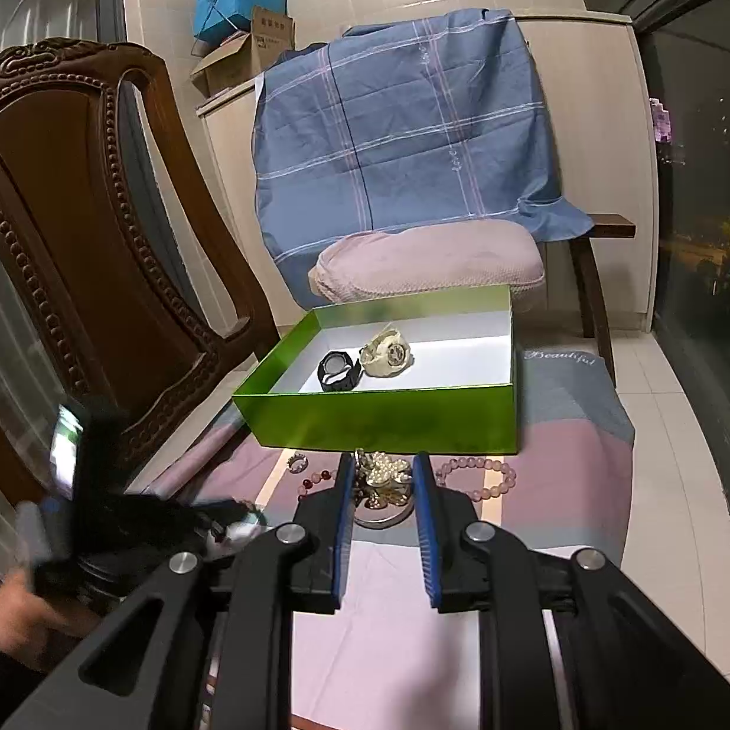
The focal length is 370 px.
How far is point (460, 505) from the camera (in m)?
0.09
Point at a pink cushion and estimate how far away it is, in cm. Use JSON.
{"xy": [469, 253], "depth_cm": 52.6}
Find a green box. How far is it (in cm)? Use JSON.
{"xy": [462, 416], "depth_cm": 27.8}
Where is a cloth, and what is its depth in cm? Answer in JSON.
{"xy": [393, 127], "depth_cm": 90.3}
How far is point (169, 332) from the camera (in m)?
0.35
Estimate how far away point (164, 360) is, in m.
0.34
